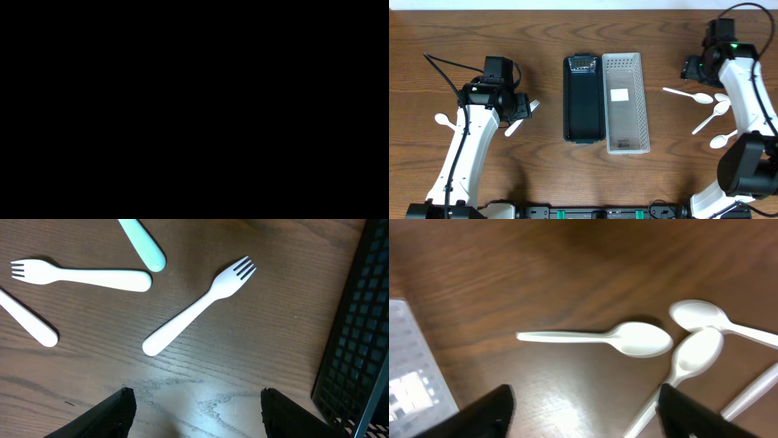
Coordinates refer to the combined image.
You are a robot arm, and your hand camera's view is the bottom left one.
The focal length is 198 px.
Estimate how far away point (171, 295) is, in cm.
22.6
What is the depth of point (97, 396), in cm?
25.4
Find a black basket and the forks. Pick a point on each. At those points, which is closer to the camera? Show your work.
Black basket: at (359, 340), depth ≈ 18.5 cm
Forks: at (194, 310), depth ≈ 22.7 cm
Compare the depths: 18.5 < 22.7
Closer to the camera: black basket
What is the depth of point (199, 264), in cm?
21.8
